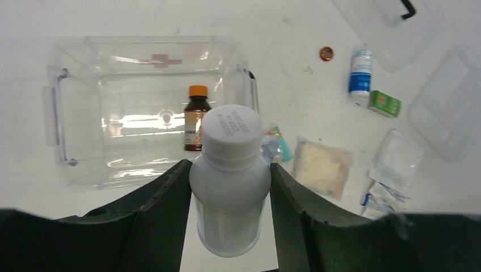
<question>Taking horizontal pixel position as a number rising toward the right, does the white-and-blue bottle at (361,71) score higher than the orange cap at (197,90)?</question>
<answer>Yes</answer>
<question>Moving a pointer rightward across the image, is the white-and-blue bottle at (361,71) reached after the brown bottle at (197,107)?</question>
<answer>Yes</answer>
